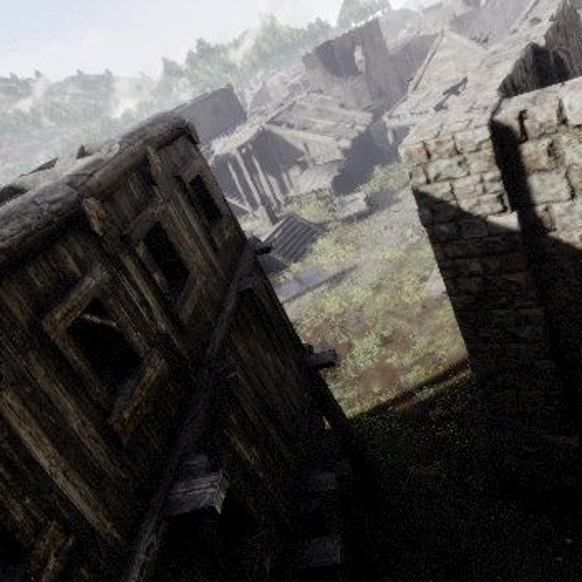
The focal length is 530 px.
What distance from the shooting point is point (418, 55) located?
77807 mm

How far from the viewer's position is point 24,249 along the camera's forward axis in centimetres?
445

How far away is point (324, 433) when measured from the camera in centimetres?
1082

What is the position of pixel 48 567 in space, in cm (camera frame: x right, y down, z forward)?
(-169, 193, 354)

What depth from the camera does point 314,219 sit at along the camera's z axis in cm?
3297

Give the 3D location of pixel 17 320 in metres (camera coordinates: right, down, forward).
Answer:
(-2.27, 0.25, 4.17)

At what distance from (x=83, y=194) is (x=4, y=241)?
4.86 feet

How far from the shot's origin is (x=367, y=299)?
21571 mm

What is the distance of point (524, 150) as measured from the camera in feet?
25.3

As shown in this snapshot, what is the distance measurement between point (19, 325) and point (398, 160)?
114 feet

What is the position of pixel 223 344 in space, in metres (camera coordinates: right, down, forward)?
(-0.98, 0.75, 7.42)

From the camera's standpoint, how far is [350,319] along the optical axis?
21.1 metres

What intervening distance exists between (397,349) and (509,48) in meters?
10.1

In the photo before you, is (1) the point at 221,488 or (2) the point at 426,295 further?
(2) the point at 426,295

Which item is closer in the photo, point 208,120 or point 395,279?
point 395,279

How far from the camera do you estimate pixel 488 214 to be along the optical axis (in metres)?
8.17

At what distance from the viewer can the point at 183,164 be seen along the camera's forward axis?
8.73 metres

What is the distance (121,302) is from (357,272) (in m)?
18.9

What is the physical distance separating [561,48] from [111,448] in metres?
11.8

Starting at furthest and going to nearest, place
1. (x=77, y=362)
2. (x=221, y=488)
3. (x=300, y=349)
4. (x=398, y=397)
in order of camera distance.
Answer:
1. (x=398, y=397)
2. (x=300, y=349)
3. (x=221, y=488)
4. (x=77, y=362)

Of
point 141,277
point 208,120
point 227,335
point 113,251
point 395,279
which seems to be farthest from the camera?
point 208,120

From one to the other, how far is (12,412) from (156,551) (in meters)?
1.81
